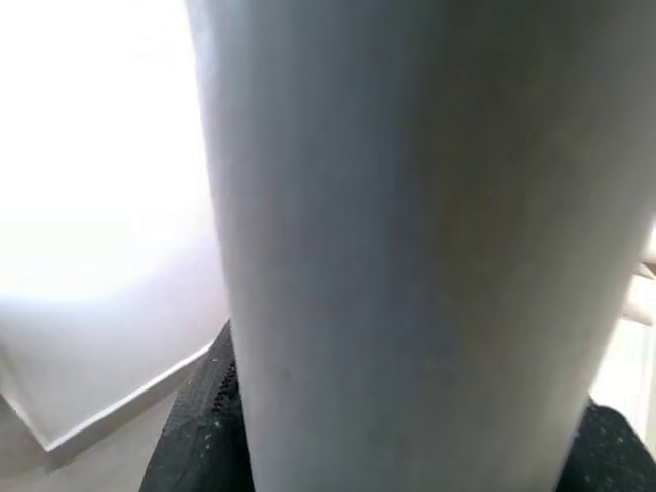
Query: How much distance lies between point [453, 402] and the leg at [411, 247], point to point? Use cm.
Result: 2.6 cm
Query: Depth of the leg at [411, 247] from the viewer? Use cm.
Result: 5.2 cm
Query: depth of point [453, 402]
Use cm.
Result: 6.1 cm
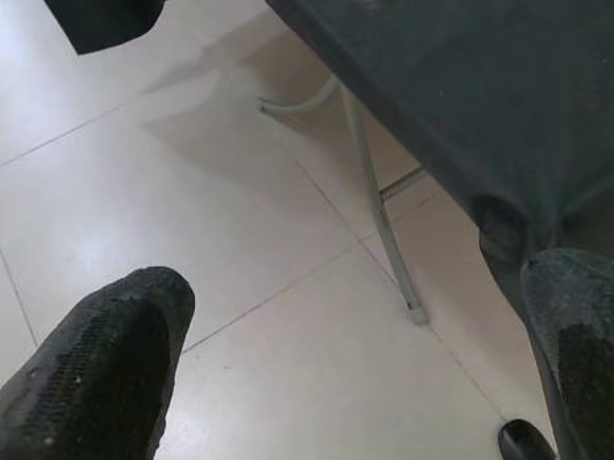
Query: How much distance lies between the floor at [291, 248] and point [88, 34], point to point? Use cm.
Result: 48.1 cm
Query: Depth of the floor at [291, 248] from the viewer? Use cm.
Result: 97.8 cm
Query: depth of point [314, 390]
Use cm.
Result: 85.8 cm
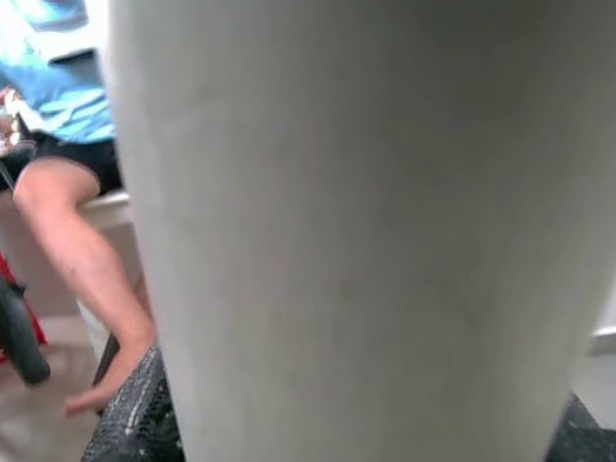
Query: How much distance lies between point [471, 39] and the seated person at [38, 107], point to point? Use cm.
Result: 110.4 cm
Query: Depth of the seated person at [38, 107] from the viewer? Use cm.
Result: 95.8 cm
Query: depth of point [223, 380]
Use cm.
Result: 5.9 cm
